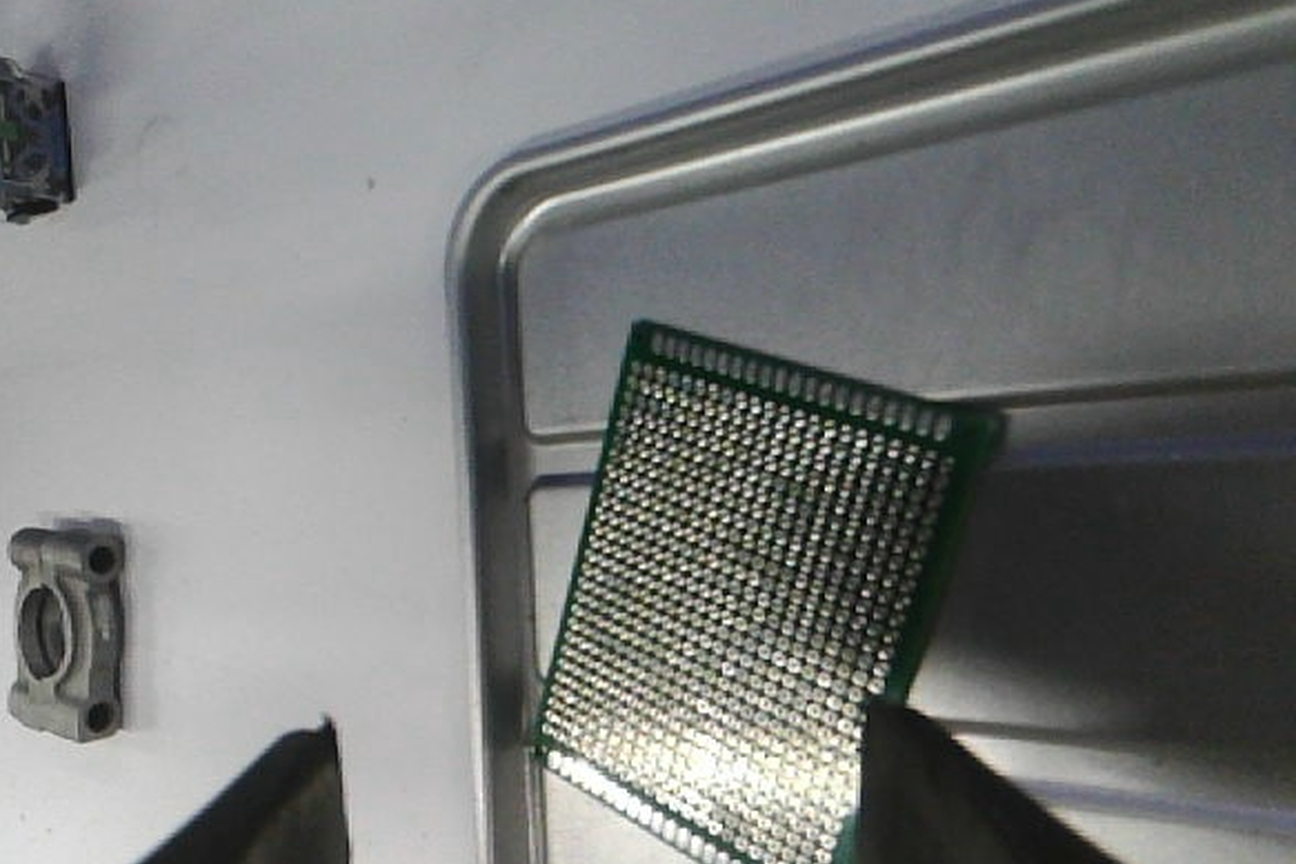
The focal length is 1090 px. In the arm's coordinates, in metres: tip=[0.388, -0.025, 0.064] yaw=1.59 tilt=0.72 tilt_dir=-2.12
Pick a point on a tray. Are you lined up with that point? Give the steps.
Tray: pixel (1025, 214)
Spot straight below the gripper: (833, 712)
Gap right in the picture ≈ 0.029 m
Gap up in the picture ≈ 0.067 m
Picture right, in the arm's axes = (cos(yaw), sin(yaw)) = (cos(1.59), sin(1.59)) = (-0.019, 1.000)
Picture up, in the arm's axes = (-sin(yaw), cos(yaw)) = (-1.000, -0.019)
Move = gap right × picture right + gap up × picture up = 0.029 × (-0.019, 1.000) + 0.067 × (-1.000, -0.019) = (-0.068, 0.028) m
New position = tip + move = (0.388, -0.025) + (-0.068, 0.028) = (0.320, 0.003) m
Length of the move = √((-0.068)² + 0.028²) = 0.074 m
Lined up (within 0.02 m)? 0.074 ≥ 0.02, so no
